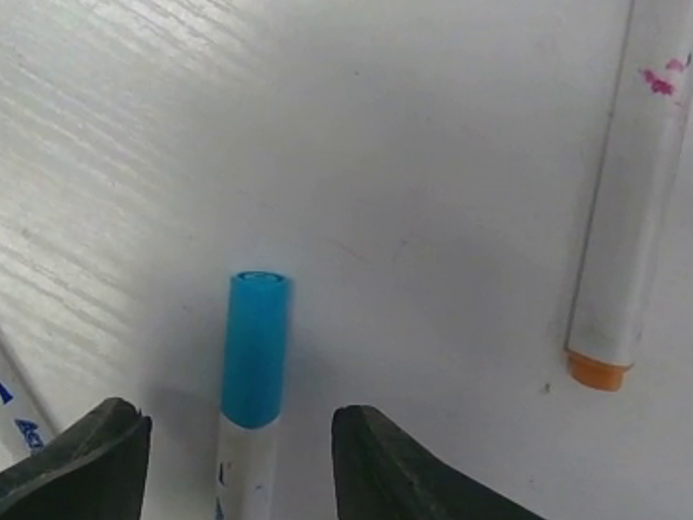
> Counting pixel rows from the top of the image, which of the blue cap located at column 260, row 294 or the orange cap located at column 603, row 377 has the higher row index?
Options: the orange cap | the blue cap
the orange cap
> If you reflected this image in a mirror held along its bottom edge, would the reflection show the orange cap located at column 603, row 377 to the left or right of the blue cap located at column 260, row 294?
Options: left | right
right
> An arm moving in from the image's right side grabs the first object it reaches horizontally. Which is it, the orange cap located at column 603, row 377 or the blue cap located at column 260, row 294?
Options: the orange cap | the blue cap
the orange cap
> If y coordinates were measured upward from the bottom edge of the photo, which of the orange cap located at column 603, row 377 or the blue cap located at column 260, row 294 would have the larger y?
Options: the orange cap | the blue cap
the blue cap
